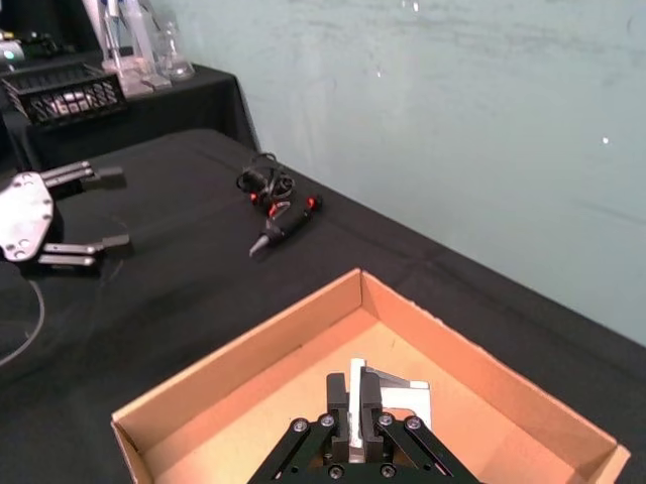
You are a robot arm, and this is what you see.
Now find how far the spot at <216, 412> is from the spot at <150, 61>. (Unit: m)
roughly 1.154 metres
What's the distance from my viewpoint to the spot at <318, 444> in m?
roughly 0.126 metres
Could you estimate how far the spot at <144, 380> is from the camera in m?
roughly 0.302 metres
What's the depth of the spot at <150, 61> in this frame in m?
roughly 1.135 metres
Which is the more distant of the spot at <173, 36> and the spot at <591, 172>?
the spot at <173, 36>
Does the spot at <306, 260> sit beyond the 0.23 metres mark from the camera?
yes
